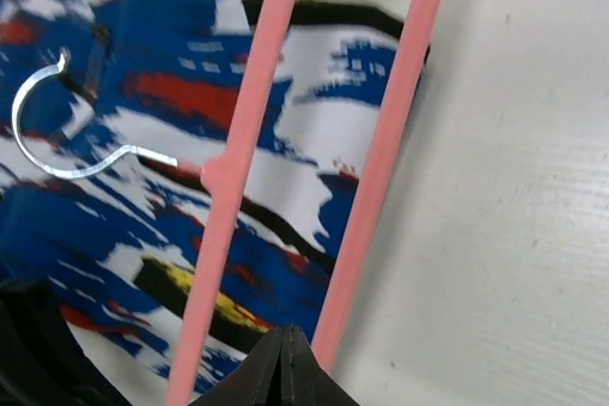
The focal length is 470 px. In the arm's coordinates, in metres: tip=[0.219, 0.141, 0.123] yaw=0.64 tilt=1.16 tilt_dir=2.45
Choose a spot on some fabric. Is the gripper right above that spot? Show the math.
Fabric: pixel (151, 82)
Spot straight below the gripper: (393, 351)
Gap right in the picture ≈ -0.140 m
Gap up in the picture ≈ 0.177 m
Picture right, in the arm's axes = (cos(yaw), sin(yaw)) = (cos(0.64), sin(0.64)) = (0.802, 0.597)
Picture up, in the arm's axes = (-sin(yaw), cos(yaw)) = (-0.597, 0.802)
Move = gap right · picture right + gap up · picture up = -0.140 · (0.802, 0.597) + 0.177 · (-0.597, 0.802) = (-0.218, 0.058) m
New position = tip + move = (0.219, 0.141) + (-0.218, 0.058) = (0.001, 0.199) m
Length of the move = √((-0.218)² + 0.058²) = 0.226 m
Lined up (within 0.02 m)? 0.226 ≥ 0.02, so no
